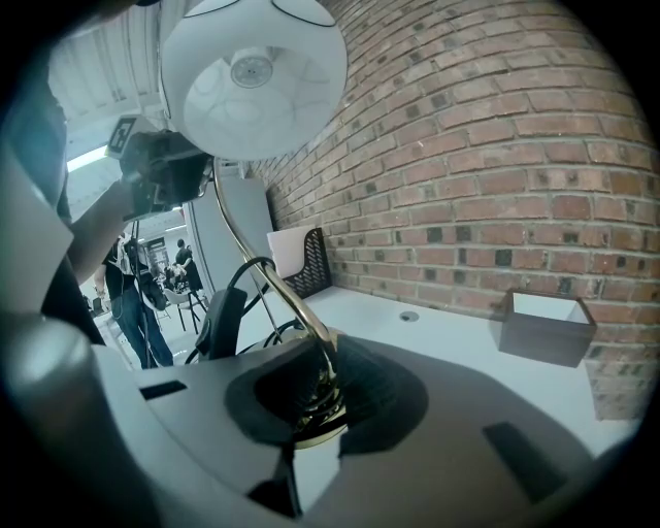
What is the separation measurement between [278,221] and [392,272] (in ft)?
2.948

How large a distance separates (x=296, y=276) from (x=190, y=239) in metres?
0.695

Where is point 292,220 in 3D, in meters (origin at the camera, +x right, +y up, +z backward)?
(-0.235, 0.271, -0.948)

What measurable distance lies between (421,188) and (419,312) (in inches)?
14.28

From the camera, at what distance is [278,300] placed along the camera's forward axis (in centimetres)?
74.6

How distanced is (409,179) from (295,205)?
661 millimetres

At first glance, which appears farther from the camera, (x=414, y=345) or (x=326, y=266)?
(x=326, y=266)

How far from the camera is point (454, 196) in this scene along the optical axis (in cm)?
30.7

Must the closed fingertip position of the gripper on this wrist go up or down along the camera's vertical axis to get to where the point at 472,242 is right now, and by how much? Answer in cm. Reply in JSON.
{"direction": "up", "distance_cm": 10.3}

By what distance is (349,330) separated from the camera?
1.420 ft

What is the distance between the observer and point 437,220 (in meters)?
0.359

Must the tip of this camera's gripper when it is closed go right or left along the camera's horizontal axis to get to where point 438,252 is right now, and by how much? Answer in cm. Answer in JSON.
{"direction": "right", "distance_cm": 30.8}

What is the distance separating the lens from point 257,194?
3.162 ft

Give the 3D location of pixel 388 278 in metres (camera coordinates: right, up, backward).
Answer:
(0.210, -0.056, -0.538)

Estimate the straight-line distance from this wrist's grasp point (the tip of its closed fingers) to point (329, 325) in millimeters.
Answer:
399

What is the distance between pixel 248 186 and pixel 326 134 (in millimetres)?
656

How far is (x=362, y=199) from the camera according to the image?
52.6 cm

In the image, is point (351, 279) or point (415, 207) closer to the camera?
point (415, 207)

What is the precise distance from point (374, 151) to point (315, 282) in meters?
0.589

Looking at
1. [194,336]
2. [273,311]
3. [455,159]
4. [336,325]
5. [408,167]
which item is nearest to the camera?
[455,159]

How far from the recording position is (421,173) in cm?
34.9

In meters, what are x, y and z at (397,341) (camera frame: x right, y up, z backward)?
(0.167, -0.194, -0.344)

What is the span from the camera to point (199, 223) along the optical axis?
2.458ft

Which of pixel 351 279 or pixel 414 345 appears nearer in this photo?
pixel 414 345

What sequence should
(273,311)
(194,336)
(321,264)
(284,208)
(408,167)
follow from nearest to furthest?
1. (408,167)
2. (273,311)
3. (321,264)
4. (284,208)
5. (194,336)

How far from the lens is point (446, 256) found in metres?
0.366

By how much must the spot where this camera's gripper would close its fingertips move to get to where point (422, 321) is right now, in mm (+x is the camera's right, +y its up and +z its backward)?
(268, -111, -282)
